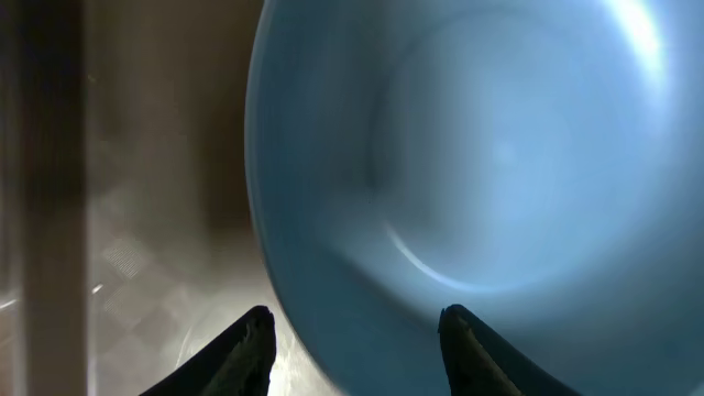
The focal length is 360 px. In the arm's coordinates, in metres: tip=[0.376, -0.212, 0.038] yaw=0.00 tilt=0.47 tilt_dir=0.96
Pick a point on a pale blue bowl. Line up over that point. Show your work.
Pale blue bowl: at (475, 128)
Spot straight below the gripper: (336, 302)
Gap right in the picture: about 0.059 m
Gap up in the picture: about 0.058 m
Picture right, in the arm's axes = (cos(yaw), sin(yaw)) = (cos(0.00), sin(0.00)) = (1.000, 0.000)
Picture up, in the arm's axes = (-sin(yaw), cos(yaw)) = (0.000, 1.000)
Move = gap right * picture right + gap up * picture up = 0.059 * (1.000, 0.000) + 0.058 * (0.000, 1.000) = (0.059, 0.058) m
Target = tip + move = (0.376, -0.212) + (0.059, 0.058) = (0.435, -0.154) m
Length of the move = sqrt(0.059^2 + 0.058^2) = 0.083 m
Lined up already (within 0.02 m)? 0.083 >= 0.02, so no
